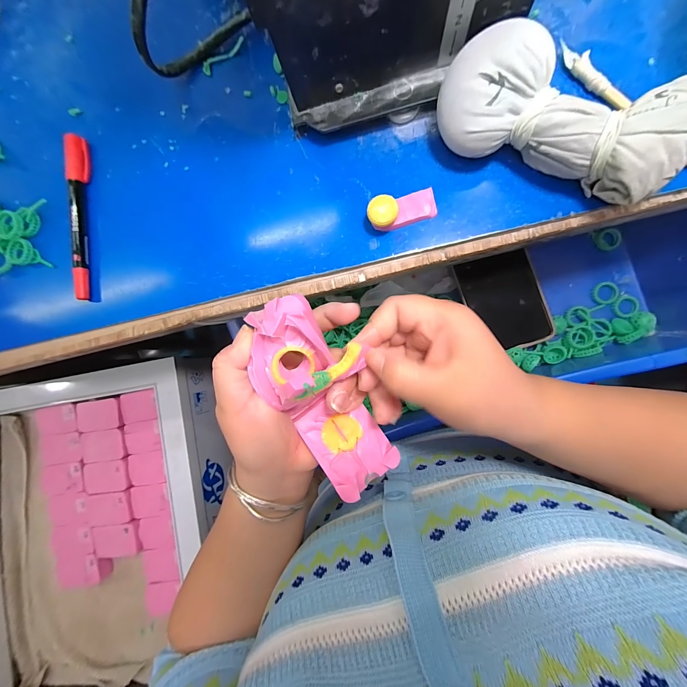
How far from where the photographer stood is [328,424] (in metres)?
0.20

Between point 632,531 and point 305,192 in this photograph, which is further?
point 305,192

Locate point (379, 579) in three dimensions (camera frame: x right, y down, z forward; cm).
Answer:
(2.1, 13.6, 16.7)

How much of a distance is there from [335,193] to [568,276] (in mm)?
274

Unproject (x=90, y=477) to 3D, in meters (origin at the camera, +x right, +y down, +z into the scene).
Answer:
(-0.376, 0.199, 0.431)

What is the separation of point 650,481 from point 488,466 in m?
0.10

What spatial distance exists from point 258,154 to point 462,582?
0.31m

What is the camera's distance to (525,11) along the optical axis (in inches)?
6.58

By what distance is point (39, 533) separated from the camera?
48.7cm

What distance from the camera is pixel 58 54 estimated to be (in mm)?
262

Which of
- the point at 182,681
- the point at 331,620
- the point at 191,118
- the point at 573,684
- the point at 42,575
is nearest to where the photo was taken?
the point at 573,684

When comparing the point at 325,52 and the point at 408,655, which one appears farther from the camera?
the point at 325,52

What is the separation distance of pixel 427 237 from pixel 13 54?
0.42m

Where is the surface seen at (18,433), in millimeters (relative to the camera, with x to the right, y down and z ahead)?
(-530, 147, 472)

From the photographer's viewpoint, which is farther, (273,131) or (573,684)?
(273,131)

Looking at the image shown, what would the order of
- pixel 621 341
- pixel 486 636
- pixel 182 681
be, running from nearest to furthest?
pixel 486 636
pixel 182 681
pixel 621 341

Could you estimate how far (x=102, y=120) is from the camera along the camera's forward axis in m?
0.25

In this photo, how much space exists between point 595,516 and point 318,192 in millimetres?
267

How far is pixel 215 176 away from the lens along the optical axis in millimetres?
234

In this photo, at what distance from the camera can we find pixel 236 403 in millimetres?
165

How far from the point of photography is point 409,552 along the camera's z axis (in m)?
0.17

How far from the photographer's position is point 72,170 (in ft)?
0.80

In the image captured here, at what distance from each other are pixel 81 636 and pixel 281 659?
0.56 meters
